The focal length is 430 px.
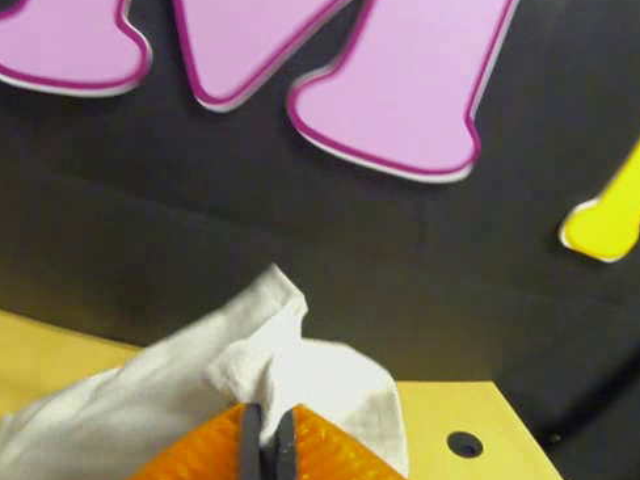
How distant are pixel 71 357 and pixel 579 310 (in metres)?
0.587

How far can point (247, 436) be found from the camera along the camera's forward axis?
109 millimetres

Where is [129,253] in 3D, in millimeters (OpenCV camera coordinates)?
(-148, 13, 303)

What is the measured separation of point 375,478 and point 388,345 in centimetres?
34.9

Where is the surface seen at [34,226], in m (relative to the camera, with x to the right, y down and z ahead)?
(-0.221, -0.010, 0.273)

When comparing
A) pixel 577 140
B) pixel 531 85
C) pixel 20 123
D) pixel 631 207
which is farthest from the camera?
pixel 631 207

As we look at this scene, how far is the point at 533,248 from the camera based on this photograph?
0.362m

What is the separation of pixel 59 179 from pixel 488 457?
0.555m

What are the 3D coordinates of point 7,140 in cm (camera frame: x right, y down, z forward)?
(-21.2, -7.6, 22.2)

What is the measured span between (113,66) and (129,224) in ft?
0.433

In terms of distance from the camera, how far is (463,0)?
8.51 inches

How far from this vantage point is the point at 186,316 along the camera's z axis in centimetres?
36.0

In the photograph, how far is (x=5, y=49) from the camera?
181mm

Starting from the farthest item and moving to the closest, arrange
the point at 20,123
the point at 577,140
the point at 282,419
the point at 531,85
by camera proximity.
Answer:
1. the point at 577,140
2. the point at 531,85
3. the point at 20,123
4. the point at 282,419

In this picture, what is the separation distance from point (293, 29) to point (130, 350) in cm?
38.7

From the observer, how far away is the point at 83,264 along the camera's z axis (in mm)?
307

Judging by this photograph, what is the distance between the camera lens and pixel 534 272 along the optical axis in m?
0.383

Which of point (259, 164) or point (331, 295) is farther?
point (331, 295)

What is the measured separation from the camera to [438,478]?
0.376 metres

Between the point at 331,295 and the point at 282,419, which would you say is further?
the point at 331,295

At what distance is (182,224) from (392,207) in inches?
6.09

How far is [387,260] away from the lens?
341mm

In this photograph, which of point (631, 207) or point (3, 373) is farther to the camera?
point (631, 207)
